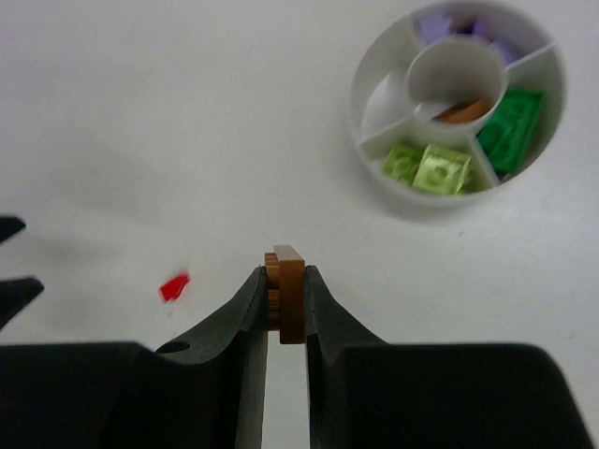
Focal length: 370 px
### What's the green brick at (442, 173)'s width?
Roughly 3.3 cm

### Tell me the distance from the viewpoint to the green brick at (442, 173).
Roughly 27.5 cm

